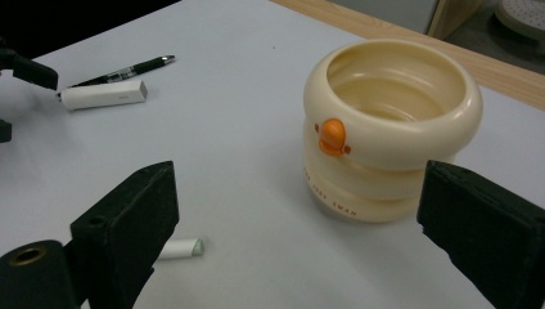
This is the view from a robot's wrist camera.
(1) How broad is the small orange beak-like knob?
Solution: Somewhere near 0.015 m.
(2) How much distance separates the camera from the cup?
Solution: 0.142 m.
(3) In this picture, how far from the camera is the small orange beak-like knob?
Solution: It's about 0.150 m away.
